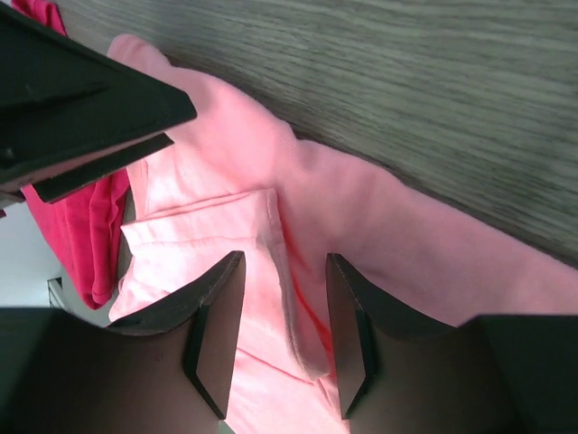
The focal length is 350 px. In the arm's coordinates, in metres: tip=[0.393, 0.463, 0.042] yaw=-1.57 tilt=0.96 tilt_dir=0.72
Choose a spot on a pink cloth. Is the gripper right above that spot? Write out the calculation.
Pink cloth: at (208, 192)
Where the gripper would land: (290, 257)
Error right in the picture ≈ -0.063 m
Error up in the picture ≈ 0.022 m
Picture right, in the arm's axes = (cos(yaw), sin(yaw)) = (cos(-1.57), sin(-1.57)) = (0.001, -1.000)
Picture up, in the arm's axes = (-sin(yaw), cos(yaw)) = (1.000, 0.001)
Move = error right · picture right + error up · picture up = -0.063 · (0.001, -1.000) + 0.022 · (1.000, 0.001) = (0.022, 0.063) m
New position = tip + move = (0.393, 0.463) + (0.022, 0.063) = (0.415, 0.526) m
Length of the move = √(0.022² + 0.063²) = 0.067 m
Lined up (within 0.02 m)? 0.067 ≥ 0.02, so no
